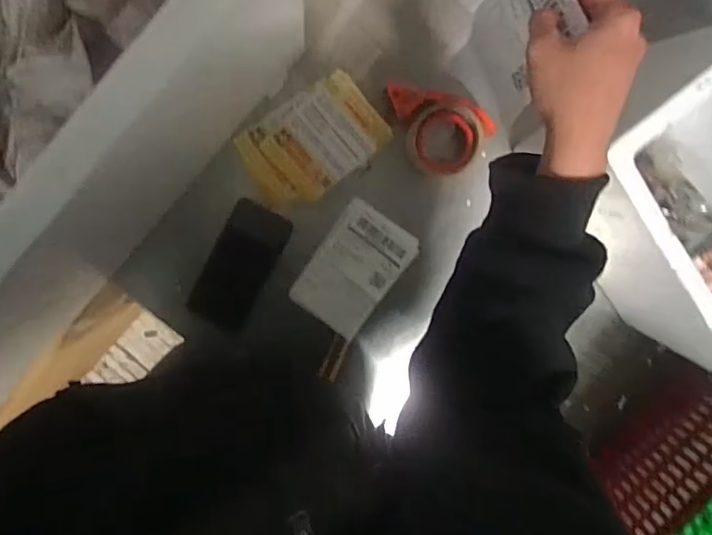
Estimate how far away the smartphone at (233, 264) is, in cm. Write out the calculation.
Edges: (268, 209), (209, 322)
Real span parallel to the image plane ≈ 16.4 cm
Apparent span = √((268 − 209)² + (322 − 209)²) = 127 px
Focal length ≈ 540 px
Depth = focal length × real span ÷ apparent span = 540 × 16.4 ÷ 127 = 69.7 cm
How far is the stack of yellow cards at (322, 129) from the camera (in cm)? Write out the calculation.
Edges: (254, 183), (369, 102)
Real span parallel to the image plane ≈ 17.9 cm
Apparent span = √((369 − 254)² + (183 − 102)²) = 141 px
Depth = focal length × real span ÷ apparent span = 540 × 17.9 ÷ 141 = 68.6 cm
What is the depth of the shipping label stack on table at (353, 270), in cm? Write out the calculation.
Edges: (390, 219), (317, 318)
Real span parallel to the image plane ≈ 16.1 cm
Apparent span = √((390 − 317)² + (318 − 219)²) = 123 px
Depth = focal length × real span ÷ apparent span = 540 × 16.1 ÷ 123 = 70.7 cm
